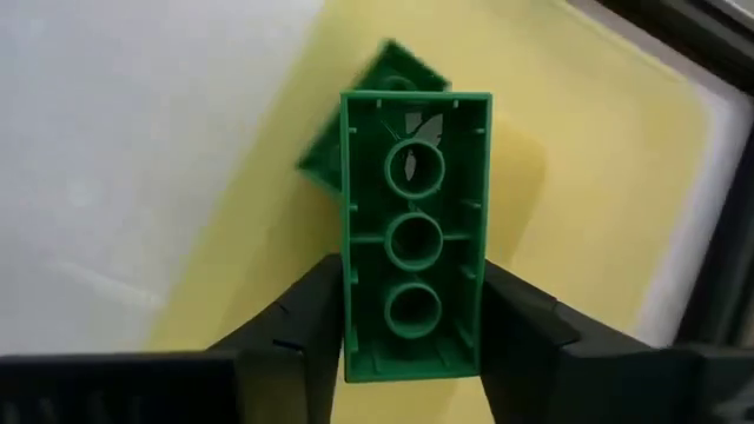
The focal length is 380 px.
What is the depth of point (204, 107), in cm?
16.4
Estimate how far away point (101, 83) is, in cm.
15.9
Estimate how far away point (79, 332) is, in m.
0.15
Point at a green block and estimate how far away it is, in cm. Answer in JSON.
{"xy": [415, 178], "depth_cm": 9.3}
